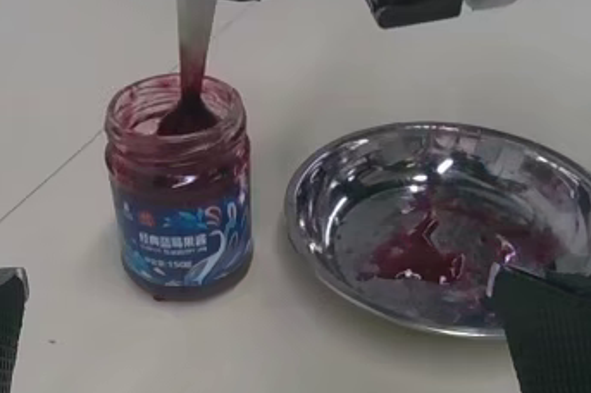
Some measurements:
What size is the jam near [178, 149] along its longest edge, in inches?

Looks like 3.5 in.

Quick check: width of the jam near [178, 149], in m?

I'd say 0.052 m.

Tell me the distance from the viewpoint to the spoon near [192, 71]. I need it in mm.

It's roughly 245 mm from the lens.

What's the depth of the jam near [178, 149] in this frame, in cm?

The jam near [178, 149] sits about 23.4 cm away.

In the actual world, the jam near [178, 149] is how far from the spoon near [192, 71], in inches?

Estimated: 1.2 in.

